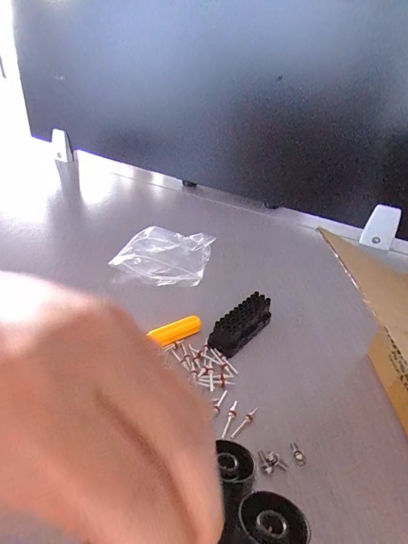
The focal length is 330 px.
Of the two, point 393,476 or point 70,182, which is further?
point 70,182

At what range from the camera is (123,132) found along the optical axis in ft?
2.800

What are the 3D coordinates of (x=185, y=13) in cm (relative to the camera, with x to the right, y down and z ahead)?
(-2.8, -39.1, 50.2)

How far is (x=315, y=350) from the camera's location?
1.029 ft

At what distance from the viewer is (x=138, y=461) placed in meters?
0.086

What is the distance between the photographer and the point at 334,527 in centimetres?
19.7

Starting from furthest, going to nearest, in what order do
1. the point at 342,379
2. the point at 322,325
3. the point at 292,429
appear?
the point at 322,325, the point at 342,379, the point at 292,429

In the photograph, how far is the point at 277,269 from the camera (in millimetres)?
454

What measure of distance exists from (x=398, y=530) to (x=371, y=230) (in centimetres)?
37.1

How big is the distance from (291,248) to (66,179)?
52.4 centimetres

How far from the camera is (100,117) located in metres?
0.745

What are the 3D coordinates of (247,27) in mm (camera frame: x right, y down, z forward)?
(68, -384, 522)

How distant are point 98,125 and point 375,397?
2.518 ft

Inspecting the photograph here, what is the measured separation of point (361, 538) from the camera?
0.195 m

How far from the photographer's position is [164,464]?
0.293ft

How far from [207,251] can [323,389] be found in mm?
205

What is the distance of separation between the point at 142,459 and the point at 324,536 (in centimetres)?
17.2

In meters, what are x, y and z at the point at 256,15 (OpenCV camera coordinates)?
(0.078, -0.382, 0.495)

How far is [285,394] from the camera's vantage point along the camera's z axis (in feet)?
0.887

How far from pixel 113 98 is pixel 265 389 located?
0.696m

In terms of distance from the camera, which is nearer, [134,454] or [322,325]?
[134,454]

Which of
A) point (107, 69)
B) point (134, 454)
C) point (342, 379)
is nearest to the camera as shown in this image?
point (134, 454)
